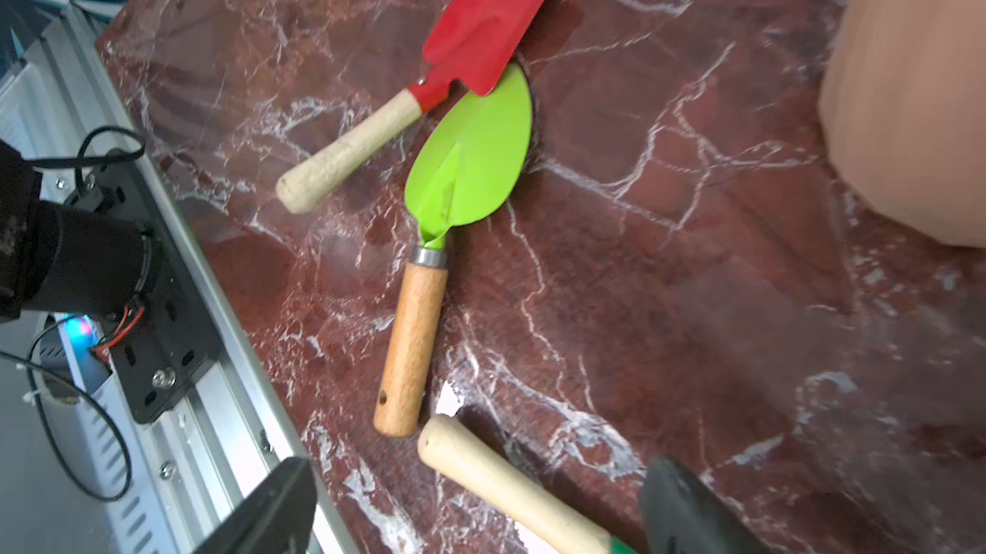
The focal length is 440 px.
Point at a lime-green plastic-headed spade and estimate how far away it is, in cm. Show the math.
Position in the image: (468, 165)
Endpoints: (383, 374), (508, 66)
Size in the image = sqrt((508 - 383)^2 + (374 - 66)^2) = 332 px
Real size: about 17.2 cm
Distance from the camera = focal length * real size / size in the image = 440 * 17.2 / 332 = 22.8 cm
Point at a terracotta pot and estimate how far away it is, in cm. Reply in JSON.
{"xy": [968, 89], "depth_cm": 11.5}
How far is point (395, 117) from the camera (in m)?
0.252
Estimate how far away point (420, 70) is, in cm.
28.8
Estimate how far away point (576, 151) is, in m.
0.240
